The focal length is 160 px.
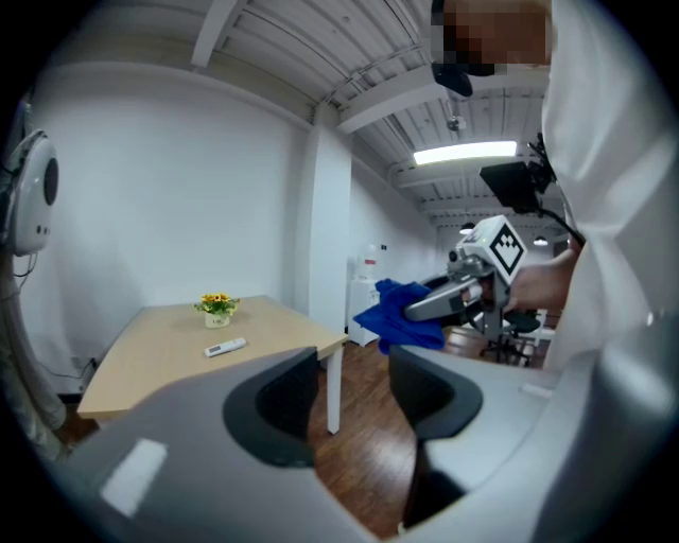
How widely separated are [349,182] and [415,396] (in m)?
1.86

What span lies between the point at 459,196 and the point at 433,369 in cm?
423.5

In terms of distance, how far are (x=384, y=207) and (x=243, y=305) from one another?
2.44 m

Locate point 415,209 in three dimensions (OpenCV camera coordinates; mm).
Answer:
(1683, -1390, 3426)

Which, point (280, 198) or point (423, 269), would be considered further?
point (423, 269)

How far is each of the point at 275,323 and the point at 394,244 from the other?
2521mm

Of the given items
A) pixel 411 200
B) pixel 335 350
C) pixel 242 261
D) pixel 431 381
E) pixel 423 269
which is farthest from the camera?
pixel 423 269

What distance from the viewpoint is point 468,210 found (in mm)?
2876

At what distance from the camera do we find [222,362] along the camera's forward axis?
410mm

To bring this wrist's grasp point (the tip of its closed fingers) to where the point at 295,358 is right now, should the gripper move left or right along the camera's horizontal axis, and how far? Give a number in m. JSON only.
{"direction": "left", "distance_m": 0.038}

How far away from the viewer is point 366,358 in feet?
5.12

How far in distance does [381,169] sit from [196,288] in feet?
9.11

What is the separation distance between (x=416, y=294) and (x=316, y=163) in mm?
1535

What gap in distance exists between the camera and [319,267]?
1.44 meters

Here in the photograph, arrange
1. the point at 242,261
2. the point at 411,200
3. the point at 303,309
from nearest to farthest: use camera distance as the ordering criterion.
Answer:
the point at 242,261
the point at 303,309
the point at 411,200

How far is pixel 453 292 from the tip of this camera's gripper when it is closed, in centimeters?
14.2

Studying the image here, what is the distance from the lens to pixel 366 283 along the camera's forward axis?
177.6cm

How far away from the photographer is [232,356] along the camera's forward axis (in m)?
0.45

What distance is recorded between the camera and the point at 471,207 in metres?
2.77

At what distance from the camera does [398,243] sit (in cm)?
293.0

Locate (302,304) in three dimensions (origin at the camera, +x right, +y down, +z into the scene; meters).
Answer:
(-0.374, 0.336, 1.429)

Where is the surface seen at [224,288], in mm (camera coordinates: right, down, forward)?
(-902, 155, 1043)

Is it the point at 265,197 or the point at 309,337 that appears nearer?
the point at 309,337

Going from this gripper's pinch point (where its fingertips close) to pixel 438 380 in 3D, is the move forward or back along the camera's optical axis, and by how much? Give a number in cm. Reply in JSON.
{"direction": "back", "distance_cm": 4.4}

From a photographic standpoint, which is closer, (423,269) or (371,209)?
(371,209)

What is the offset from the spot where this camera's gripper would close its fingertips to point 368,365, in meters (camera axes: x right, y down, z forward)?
(0.248, 0.927, 1.350)

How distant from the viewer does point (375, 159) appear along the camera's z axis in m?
2.16
